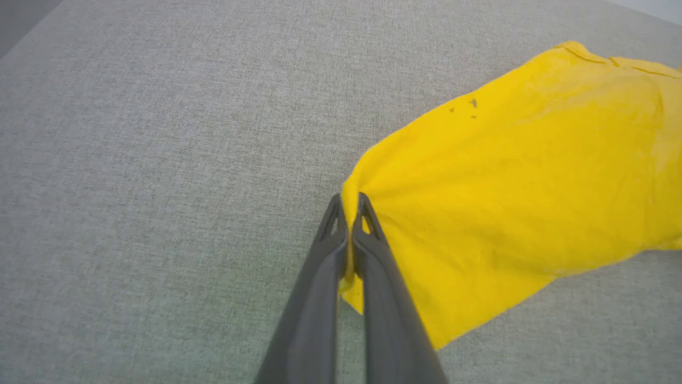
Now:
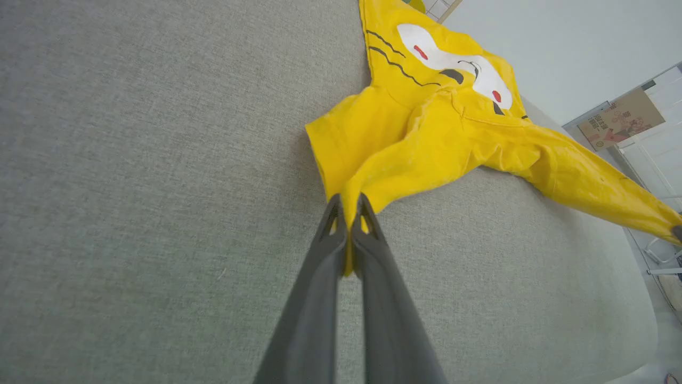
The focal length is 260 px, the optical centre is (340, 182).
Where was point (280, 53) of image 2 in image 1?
[394, 90]
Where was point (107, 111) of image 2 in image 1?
[239, 211]
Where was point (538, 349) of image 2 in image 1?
out of view
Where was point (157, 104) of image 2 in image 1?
[282, 192]
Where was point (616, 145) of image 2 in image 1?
out of view
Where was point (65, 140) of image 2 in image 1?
[209, 250]
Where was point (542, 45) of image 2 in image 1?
out of view
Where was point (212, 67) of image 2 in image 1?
[327, 132]
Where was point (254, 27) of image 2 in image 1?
[360, 68]
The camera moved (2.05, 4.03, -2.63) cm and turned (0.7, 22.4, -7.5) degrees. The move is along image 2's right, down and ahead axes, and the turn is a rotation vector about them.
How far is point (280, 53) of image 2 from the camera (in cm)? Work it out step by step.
Match in image 1: (394, 90)
Lens distortion: small
With the camera's turn undone = (394, 90) rotated by (-0.7, -22.4, 7.5) degrees = (303, 96)
Shift in y = 96 − 53 = 43 px
Pixels from centre = 96 − 182 = -86 px
Depth = (focal length × move down − pixels from centre × move ahead) ÷ shift = (260 × 4.03 − (-86) × (-2.63)) ÷ 43 = (1047.8 − 226.18) ÷ 43 = 821.62 ÷ 43 = 19.1 cm
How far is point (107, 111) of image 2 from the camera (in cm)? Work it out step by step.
Match in image 1: (239, 211)
Lens distortion: too large to triangulate
Depth ≈ 12.2 cm
